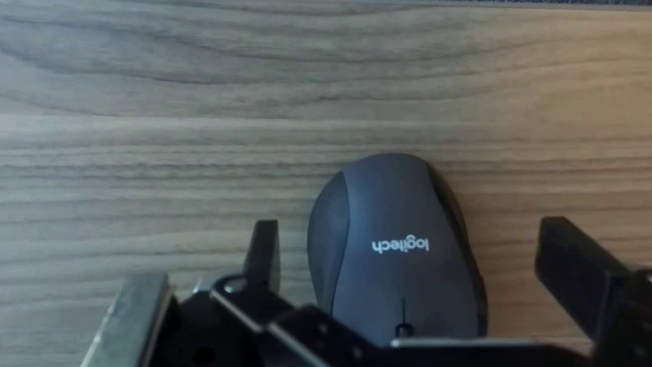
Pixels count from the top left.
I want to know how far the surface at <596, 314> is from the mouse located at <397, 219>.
7.1 centimetres
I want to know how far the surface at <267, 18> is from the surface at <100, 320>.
14.9 centimetres
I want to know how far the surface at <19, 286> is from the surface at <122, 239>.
4.9 centimetres
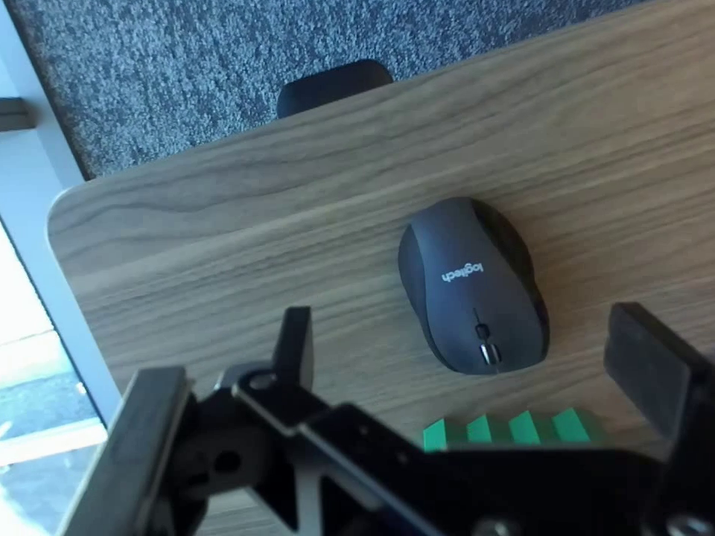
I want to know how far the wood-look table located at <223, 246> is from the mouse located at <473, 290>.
14.5 centimetres
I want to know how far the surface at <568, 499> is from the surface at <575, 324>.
24.3 centimetres
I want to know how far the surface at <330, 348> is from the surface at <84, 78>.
94.0 centimetres
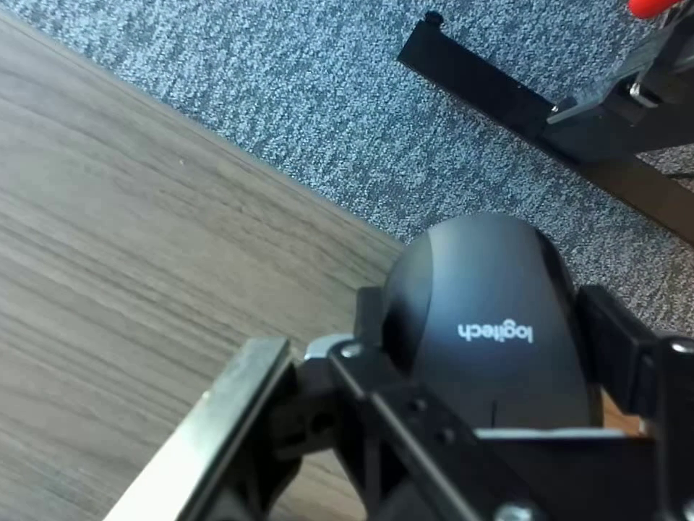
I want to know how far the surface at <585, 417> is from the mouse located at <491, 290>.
4.5 centimetres
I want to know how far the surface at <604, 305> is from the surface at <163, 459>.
11.5 centimetres
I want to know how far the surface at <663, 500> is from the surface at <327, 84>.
91.3 centimetres
